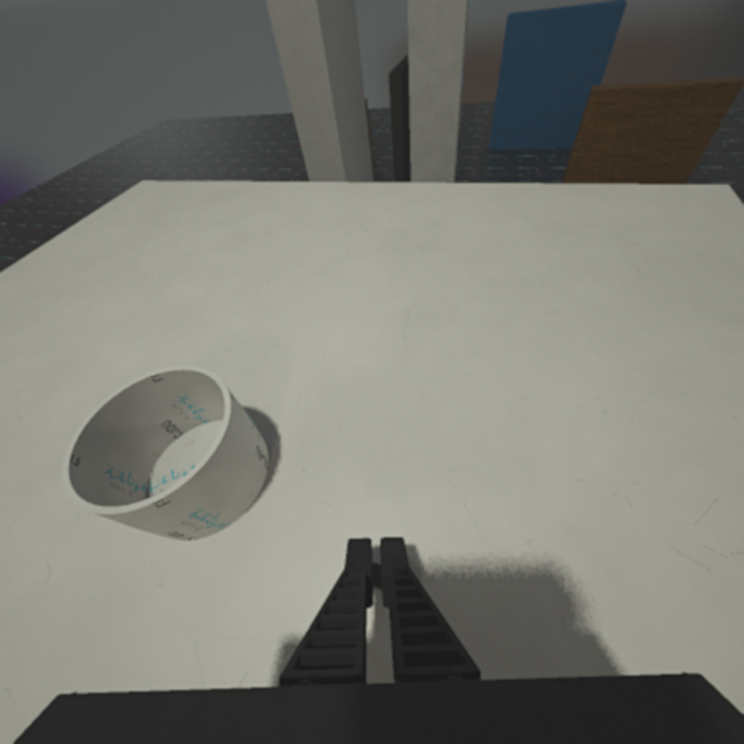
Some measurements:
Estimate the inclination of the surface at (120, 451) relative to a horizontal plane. ~88 degrees
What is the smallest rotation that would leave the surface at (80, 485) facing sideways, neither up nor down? ~0 degrees
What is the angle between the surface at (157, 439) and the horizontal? ~87 degrees
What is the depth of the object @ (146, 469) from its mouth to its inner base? ~6cm
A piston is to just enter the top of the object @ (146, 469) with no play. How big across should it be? ~8cm
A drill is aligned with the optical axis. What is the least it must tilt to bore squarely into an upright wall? ~51 degrees
